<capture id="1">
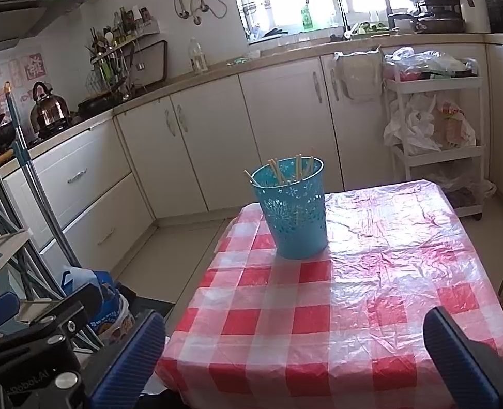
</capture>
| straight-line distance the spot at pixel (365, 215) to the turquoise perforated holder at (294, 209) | 205 millimeters. |
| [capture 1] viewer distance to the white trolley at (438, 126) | 1088 millimeters. |
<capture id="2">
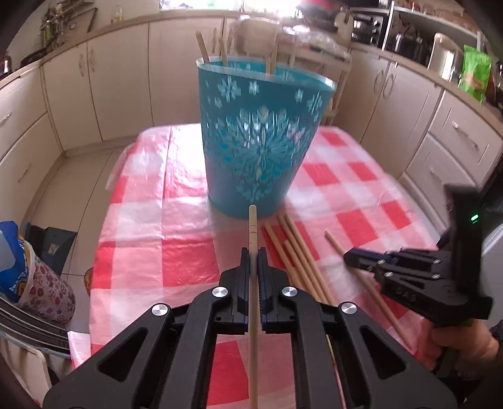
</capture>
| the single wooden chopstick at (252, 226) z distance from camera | 145 millimeters. |
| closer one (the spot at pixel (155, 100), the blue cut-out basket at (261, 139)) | The blue cut-out basket at (261, 139). |
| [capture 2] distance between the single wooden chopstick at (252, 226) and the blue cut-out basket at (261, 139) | 67 millimeters. |
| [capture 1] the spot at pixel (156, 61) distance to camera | 1864 millimeters. |
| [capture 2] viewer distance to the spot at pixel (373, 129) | 804 millimeters. |
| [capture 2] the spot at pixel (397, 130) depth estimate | 659 millimeters. |
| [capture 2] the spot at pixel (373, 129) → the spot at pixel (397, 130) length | 156 millimeters. |
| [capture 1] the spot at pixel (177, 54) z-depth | 1885 millimeters. |
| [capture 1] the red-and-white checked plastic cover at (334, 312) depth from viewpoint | 437 millimeters. |
